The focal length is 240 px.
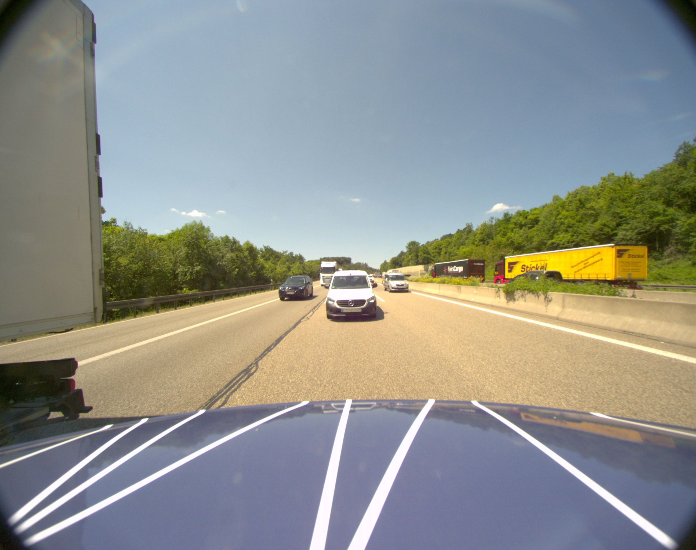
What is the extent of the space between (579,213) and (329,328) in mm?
49117

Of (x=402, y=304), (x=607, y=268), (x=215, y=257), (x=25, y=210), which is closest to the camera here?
(x=25, y=210)

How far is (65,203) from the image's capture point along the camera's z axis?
197cm

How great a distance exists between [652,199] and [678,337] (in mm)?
42590

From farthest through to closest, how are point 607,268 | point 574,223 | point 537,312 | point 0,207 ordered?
point 574,223 > point 607,268 > point 537,312 > point 0,207

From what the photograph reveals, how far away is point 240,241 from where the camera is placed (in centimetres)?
3682

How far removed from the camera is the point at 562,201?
5165cm

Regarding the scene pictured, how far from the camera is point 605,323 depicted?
6.30 meters

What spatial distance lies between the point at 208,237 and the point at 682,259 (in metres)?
52.3

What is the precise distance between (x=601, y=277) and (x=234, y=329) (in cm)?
2833

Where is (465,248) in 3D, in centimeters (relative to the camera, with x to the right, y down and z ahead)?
(3792, -964, 7964)

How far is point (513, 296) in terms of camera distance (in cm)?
996

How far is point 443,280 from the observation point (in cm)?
1966

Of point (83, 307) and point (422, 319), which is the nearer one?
point (83, 307)

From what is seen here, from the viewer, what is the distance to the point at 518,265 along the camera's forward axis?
3090cm

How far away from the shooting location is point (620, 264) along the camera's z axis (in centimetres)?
1931

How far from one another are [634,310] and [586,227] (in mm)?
40282

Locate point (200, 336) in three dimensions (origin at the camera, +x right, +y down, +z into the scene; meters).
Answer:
(-4.46, 1.75, 7.34)

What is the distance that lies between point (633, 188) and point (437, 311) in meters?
43.5

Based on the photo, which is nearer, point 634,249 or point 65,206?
point 65,206

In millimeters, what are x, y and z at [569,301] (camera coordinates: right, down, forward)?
(6663, 719, 7415)

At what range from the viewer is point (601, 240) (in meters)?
32.8

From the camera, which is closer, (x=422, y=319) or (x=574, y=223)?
(x=422, y=319)
